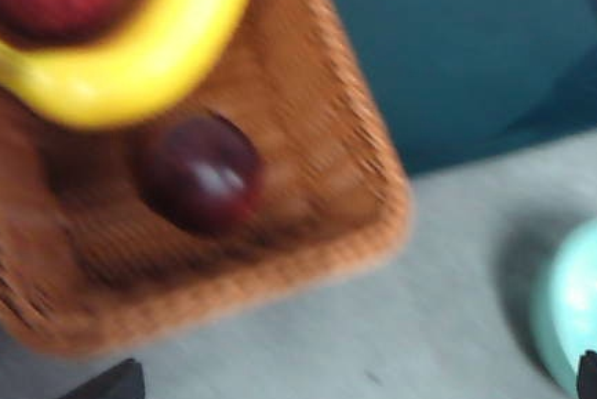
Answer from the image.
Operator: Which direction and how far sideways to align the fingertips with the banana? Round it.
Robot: 12 centimetres left.
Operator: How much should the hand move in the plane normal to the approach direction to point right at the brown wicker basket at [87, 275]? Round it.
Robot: 14 centimetres left, 6 centimetres down.
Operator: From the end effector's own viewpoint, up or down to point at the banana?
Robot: Up.
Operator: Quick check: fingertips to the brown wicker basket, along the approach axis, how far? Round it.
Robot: Around 17 centimetres.
